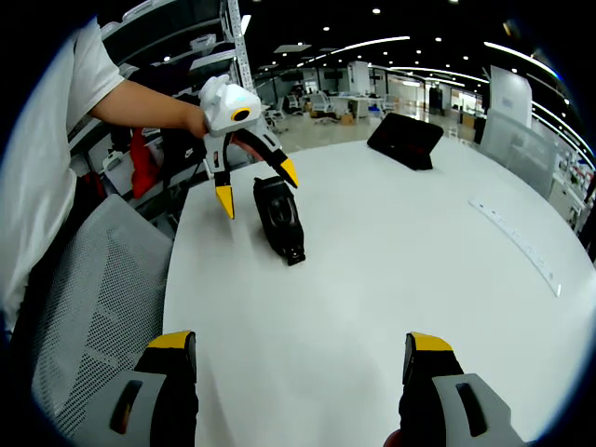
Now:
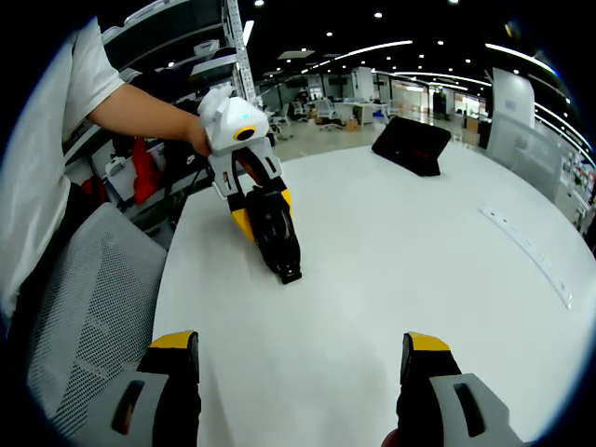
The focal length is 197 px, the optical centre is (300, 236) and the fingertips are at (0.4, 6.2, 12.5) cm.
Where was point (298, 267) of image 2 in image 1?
[302, 250]
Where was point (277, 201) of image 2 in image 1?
[283, 191]
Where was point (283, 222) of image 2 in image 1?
[289, 209]
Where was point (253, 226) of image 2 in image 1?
[260, 212]
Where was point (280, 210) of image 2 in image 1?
[287, 198]
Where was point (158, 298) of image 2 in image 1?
[167, 287]
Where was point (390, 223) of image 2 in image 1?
[385, 213]
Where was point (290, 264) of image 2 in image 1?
[294, 248]
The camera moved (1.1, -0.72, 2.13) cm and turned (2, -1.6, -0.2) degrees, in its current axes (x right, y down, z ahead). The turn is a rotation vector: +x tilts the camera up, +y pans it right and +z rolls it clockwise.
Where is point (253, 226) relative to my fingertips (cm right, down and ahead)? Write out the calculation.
In image 1: (260, 212)
Lens distortion: small
Corrected for the turn = (260, 212) rotated by (-2, 1.6, 0.2) degrees = (266, 219)
Shift in x = 266 - 253 = 13 px
Pixels from centre = 266 - 300 = -34 px
Depth = (focal length × move right - pixels from centre × move ahead) / shift = (197 × 1.1 - (-34) × 2.13) / 13 = (216.7 - (-72.42)) / 13 = 289.12 / 13 = 22.2 cm
Right of the camera = (x - centre x) × depth / focal length = (253 - 300) × 22.2 / 197 = -5.3 cm
Down from the camera = (y - centre y) × depth / focal length = (226 - 236) × 22.2 / 197 = -1.1 cm
Offset = (right, down, depth) - fingertips = (-5.3, -1.1, 22.2) - (0.4, 6.2, 12.5) = (-5.7, -7.3, 9.7) cm
Would closing now pinch that exact spot? no
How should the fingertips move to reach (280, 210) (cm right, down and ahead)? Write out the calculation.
In image 1: (287, 198)
Lens distortion: too large to triangulate
Estimated depth ≈ 21.4 cm
Right of the camera = (x - centre x) × depth / focal length = (280 - 300) × 21.4 / 197 = -2.2 cm
Down from the camera = (y - centre y) × depth / focal length = (210 - 236) × 21.4 / 197 = -2.8 cm
Offset = (right, down, depth) - fingertips = (-2.2, -2.8, 21.4) - (0.4, 6.2, 12.5) = (-2.6, -9.0, 8.9) cm
Would closing now pinch that exact spot? no
